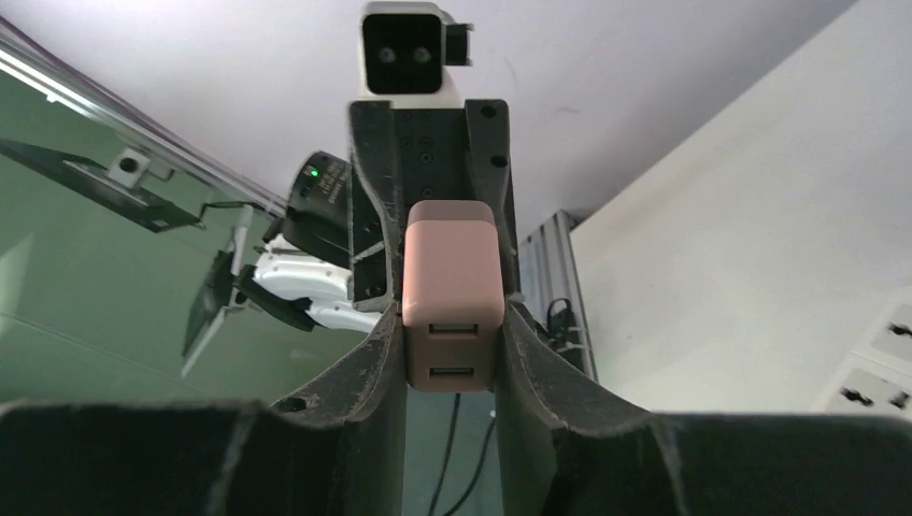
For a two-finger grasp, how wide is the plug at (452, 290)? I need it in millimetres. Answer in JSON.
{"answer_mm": 25}

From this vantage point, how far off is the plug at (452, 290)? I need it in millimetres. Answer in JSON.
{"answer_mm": 114}

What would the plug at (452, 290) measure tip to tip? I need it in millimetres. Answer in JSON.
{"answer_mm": 54}

